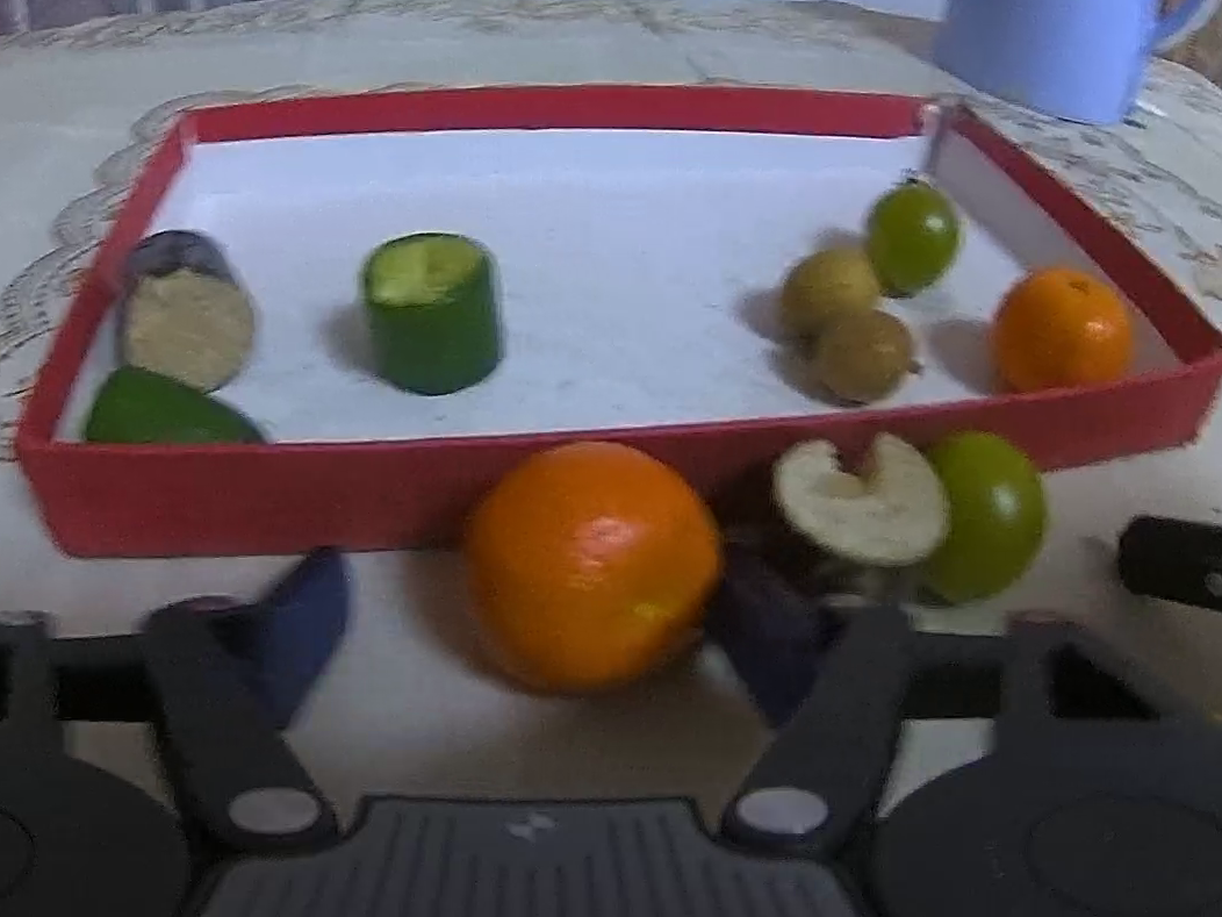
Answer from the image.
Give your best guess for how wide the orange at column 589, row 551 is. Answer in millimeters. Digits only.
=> 42
